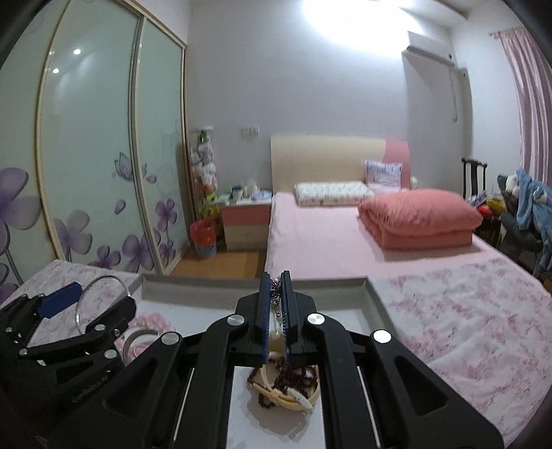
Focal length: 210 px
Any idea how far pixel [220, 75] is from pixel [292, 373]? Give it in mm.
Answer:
roughly 2362 millimeters
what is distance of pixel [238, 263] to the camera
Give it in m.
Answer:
I'd estimate 1.789 meters.
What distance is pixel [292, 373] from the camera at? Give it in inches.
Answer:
About 6.2 inches.
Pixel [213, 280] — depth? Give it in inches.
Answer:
Maybe 10.6 inches.
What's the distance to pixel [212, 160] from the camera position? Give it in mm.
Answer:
1906 millimeters.
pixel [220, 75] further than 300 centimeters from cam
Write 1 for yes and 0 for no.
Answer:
0
